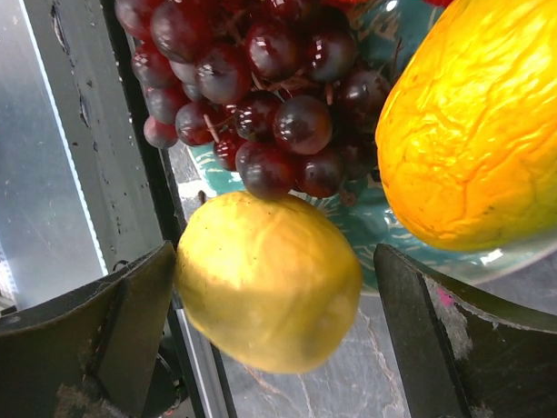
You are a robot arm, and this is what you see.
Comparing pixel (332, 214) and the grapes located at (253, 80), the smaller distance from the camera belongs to the grapes located at (253, 80).
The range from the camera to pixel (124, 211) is 331 mm.
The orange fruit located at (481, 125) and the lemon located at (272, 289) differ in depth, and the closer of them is the orange fruit.
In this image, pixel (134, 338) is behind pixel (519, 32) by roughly 35 mm.
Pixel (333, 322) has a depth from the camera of 132 mm.
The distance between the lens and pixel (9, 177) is 485 mm.
